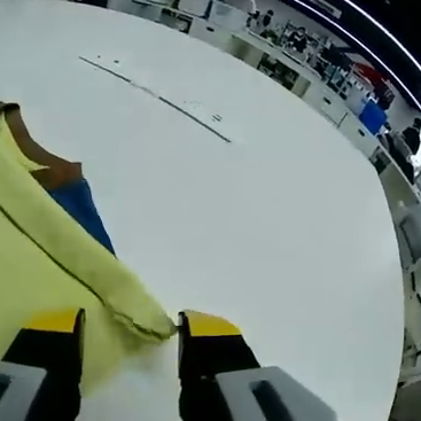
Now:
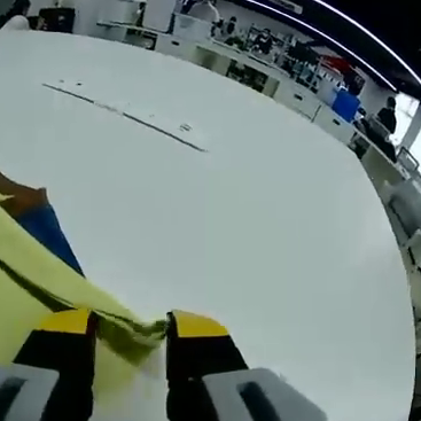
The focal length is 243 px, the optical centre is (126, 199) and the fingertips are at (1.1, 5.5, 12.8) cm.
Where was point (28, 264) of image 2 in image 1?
[59, 239]
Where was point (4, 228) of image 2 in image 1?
[35, 200]
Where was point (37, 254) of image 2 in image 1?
[69, 229]
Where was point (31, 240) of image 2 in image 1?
[63, 214]
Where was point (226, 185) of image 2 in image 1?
[251, 180]
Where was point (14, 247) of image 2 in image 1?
[45, 220]
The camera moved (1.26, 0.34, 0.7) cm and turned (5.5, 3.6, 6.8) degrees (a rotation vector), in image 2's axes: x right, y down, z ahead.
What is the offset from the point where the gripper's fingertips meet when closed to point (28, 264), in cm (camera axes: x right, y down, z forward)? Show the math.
Match in image 1: (59, 239)
Lens distortion: too large to triangulate
Depth ≈ 13.3 cm
Right of the camera ≈ -5.9 cm
Down from the camera ≈ 3.9 cm
Offset = (right, down, depth) - fingertips = (-5.9, 3.9, 13.3) - (1.1, 5.5, 12.8) = (-7.0, -1.6, 0.5) cm
Would closing now pinch that exact spot? no
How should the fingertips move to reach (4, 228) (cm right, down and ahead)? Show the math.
Match in image 1: (35, 200)
Lens distortion: too large to triangulate
Depth ≈ 14.3 cm
Right of the camera ≈ -8.0 cm
Down from the camera ≈ 1.9 cm
Offset = (right, down, depth) - fingertips = (-8.0, 1.9, 14.3) - (1.1, 5.5, 12.8) = (-9.1, -3.6, 1.5) cm
Would closing now pinch that exact spot? no
